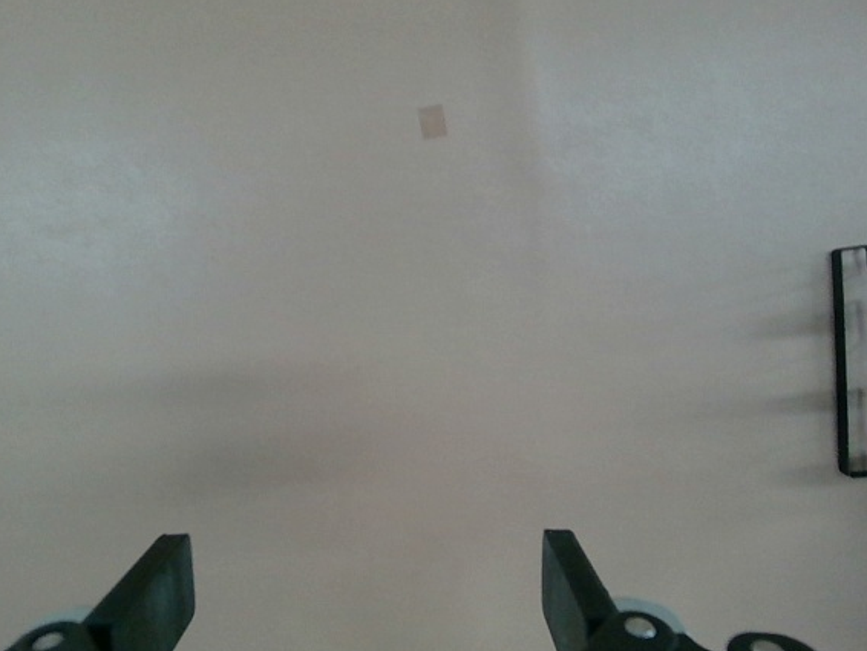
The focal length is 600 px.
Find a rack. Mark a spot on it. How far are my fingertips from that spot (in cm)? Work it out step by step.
Where the fingertips would meet: at (370, 543), depth ≈ 16.4 cm
Rack: at (860, 267), depth ≈ 56.3 cm
Ahead = object depth - fingertip depth = 56.3 - 16.4 = 39.9 cm
Right of the fingertips ≈ 44.3 cm
Down from the fingertips ≈ -11.2 cm
Total distance = sqrt(ahead^2 + right^2 + down^2) = sqrt(39.9^2 + 44.3^2 + (-11.2)^2) = 60.7 cm
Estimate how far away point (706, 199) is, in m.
0.56
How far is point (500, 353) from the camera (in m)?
0.59
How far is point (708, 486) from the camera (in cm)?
59.5
